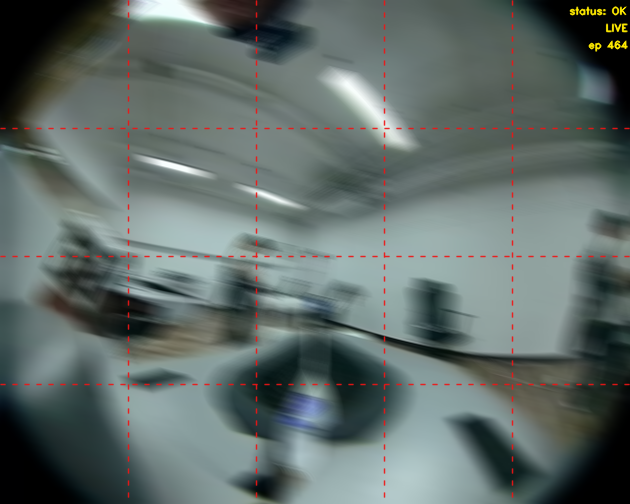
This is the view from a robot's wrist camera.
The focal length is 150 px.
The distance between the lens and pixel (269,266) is 14.8 feet.
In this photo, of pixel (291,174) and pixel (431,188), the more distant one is pixel (291,174).
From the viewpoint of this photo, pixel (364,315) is 9.7 feet away.
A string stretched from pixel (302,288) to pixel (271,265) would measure 4.1 feet.
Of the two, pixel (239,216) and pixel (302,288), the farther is pixel (302,288).
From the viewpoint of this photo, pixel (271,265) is 14.9 feet away.
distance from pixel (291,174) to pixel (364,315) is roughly 11.9 feet
